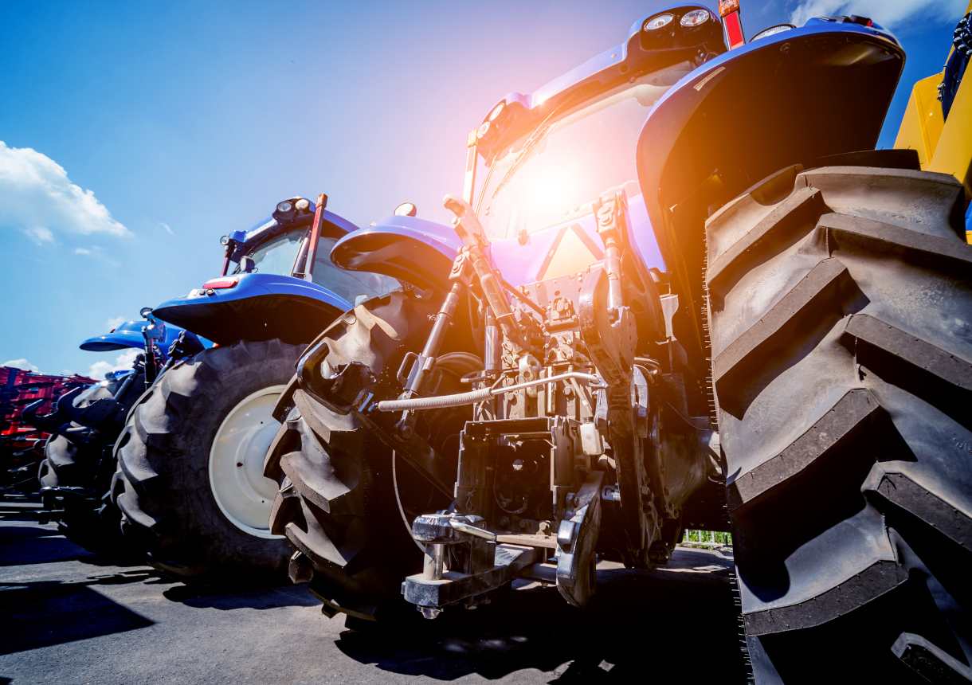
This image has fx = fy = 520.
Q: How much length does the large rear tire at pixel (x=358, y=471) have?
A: 1.57 metres
